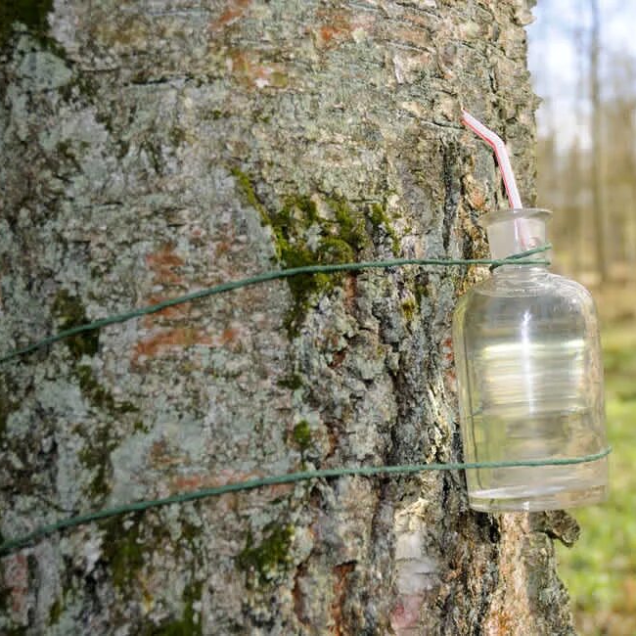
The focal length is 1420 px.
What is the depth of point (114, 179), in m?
0.78
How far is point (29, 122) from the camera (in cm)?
78.6
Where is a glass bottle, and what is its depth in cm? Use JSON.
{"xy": [529, 377], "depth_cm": 83.6}
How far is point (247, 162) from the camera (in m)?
0.78
